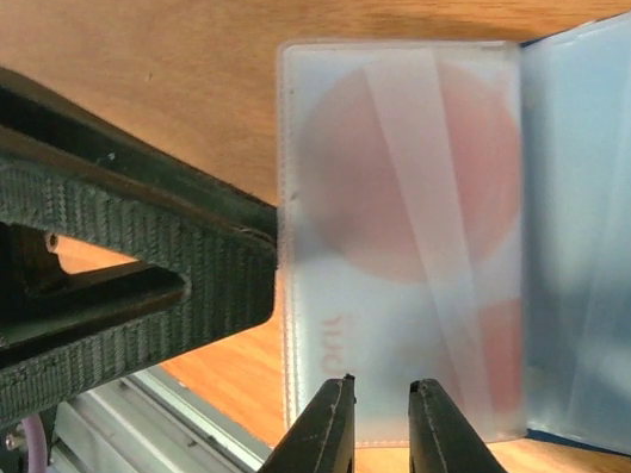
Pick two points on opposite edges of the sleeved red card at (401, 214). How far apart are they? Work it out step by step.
Physical size ≈ 9.6 cm
Edges: (399, 40), (404, 444)
Apparent size = √((404 - 399)² + (444 - 40)²) = 404 px
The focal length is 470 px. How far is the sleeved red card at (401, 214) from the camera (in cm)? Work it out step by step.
Distance = focal length × physical size / apparent size = 470 × 9.6 / 404 = 11.2 cm
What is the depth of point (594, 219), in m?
0.11
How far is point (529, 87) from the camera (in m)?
0.12
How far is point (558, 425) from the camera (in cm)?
11.7
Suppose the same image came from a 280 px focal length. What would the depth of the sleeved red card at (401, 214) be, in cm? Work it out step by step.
Distance = focal length × physical size / apparent size = 280 × 9.6 / 404 = 6.7 cm
